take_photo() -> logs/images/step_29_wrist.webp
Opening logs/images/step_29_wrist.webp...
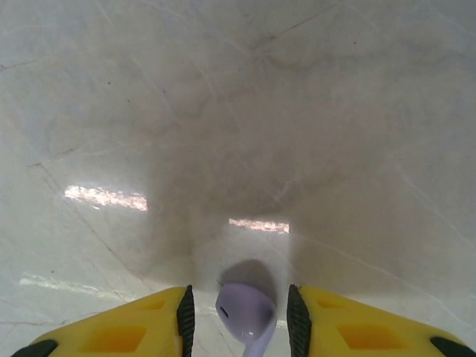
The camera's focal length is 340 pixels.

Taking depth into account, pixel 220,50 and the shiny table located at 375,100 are 3 cm apart.
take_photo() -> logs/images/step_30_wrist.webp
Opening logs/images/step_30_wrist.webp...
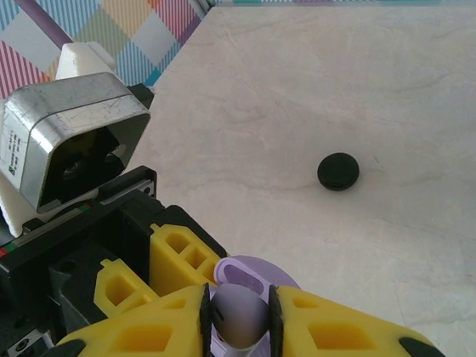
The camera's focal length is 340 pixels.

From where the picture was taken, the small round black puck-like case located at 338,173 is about 40 cm away.
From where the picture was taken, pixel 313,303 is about 8 cm away.
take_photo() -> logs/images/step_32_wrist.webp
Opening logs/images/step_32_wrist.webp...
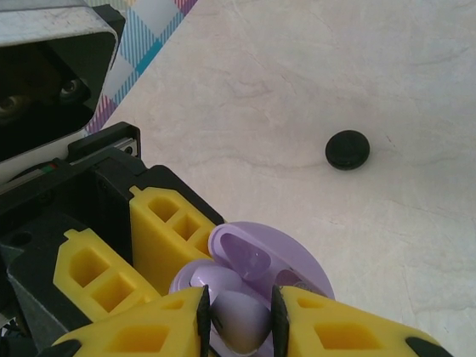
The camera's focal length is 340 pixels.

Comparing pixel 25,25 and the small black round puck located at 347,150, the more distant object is the small black round puck located at 347,150.
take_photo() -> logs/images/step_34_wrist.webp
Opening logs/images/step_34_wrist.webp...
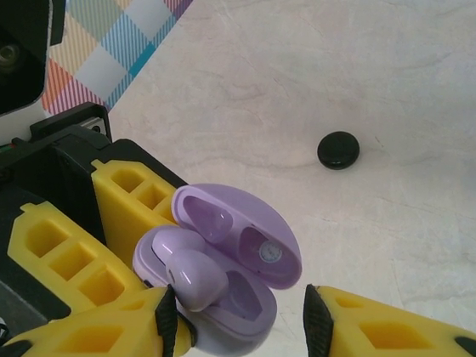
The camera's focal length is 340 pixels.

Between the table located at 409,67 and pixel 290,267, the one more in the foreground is pixel 290,267.
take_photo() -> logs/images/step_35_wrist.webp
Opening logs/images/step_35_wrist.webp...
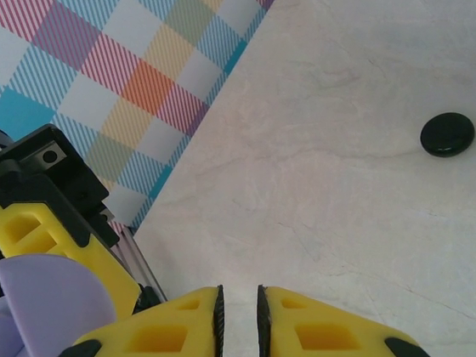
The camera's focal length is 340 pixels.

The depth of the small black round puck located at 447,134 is 34 cm.
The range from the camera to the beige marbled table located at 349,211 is 41 cm.
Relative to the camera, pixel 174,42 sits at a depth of 70 cm.
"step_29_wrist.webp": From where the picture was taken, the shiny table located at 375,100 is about 7 cm away.
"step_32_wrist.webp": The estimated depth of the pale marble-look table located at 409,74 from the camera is 40 cm.
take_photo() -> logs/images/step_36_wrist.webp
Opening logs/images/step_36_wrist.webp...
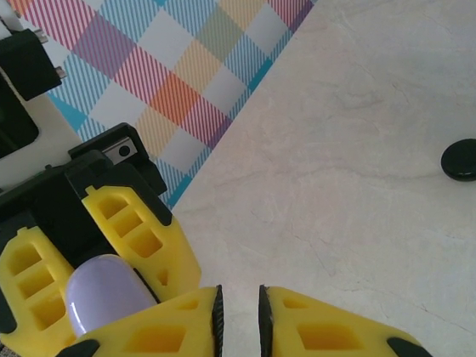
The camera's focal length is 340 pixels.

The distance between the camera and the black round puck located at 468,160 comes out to 35 cm.
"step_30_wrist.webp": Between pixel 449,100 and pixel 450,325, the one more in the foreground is pixel 450,325.
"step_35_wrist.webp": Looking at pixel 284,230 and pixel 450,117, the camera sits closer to pixel 450,117.
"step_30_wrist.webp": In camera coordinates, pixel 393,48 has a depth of 47 cm.
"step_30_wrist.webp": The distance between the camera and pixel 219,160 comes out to 52 cm.
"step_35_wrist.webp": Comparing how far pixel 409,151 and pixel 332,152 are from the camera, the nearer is pixel 409,151.
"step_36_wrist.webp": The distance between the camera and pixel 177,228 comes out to 13 cm.
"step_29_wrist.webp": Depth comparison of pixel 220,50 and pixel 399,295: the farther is pixel 399,295.
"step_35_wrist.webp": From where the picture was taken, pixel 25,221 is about 12 cm away.
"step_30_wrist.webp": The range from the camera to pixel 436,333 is 30 cm.
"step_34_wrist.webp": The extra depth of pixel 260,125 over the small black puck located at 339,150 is 9 cm.
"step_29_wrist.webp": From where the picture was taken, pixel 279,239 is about 9 cm away.
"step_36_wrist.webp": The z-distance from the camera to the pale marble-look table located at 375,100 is 50 cm.
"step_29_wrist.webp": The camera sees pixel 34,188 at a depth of 9 cm.
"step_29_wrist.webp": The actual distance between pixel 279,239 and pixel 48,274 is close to 7 cm.
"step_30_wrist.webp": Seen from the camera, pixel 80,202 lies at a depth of 16 cm.
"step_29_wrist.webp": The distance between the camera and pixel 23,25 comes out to 7 cm.
